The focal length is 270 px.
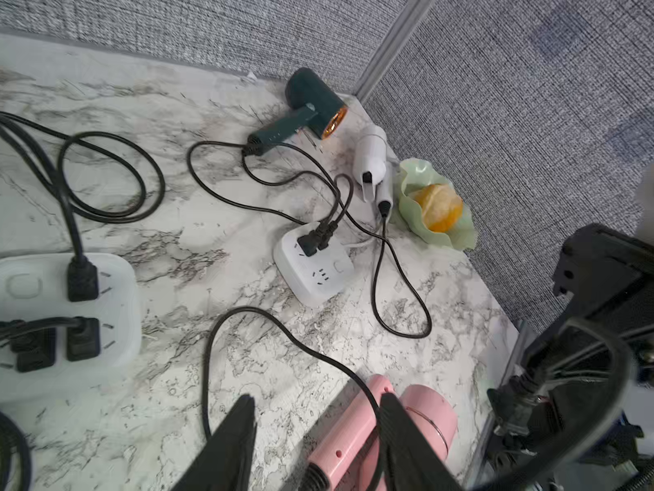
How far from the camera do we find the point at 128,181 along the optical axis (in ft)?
0.956

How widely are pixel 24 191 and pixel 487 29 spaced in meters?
0.822

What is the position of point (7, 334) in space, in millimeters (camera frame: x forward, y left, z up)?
(155, 194, -51)

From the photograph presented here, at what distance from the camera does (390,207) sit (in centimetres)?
54.7

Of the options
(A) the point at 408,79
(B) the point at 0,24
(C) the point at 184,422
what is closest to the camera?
(C) the point at 184,422

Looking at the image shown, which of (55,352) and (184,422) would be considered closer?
(55,352)

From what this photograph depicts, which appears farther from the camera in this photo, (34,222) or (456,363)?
(456,363)

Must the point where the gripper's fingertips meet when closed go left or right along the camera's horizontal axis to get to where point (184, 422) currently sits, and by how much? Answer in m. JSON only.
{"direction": "left", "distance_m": 0.115}

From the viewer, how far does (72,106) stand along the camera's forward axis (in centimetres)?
29.4

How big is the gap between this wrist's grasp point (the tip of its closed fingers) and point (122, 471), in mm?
200

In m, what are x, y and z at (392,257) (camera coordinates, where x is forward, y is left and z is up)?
(0.505, -0.117, -0.022)

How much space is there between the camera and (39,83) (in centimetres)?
28.4

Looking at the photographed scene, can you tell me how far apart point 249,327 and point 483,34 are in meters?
0.742

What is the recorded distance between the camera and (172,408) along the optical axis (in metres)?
0.222

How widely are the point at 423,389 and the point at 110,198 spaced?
1.297 ft

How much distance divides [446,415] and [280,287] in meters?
0.230

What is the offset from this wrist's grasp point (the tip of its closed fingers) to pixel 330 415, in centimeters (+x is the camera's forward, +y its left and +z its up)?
(20.4, -0.8, -12.2)

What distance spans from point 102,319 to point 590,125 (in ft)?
2.653

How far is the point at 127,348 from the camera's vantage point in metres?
0.200

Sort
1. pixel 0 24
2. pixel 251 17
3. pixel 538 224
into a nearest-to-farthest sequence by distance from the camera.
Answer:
pixel 0 24
pixel 251 17
pixel 538 224

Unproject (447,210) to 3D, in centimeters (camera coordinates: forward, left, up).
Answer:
(55.3, -23.4, 6.4)

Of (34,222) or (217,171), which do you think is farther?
(217,171)

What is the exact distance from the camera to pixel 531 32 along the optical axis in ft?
1.891

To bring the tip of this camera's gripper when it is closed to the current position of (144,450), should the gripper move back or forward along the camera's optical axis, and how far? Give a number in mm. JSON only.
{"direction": "forward", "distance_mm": 106}

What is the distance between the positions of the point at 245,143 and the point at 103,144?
0.185 metres

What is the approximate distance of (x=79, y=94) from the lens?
1.001 ft

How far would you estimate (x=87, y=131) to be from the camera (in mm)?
289
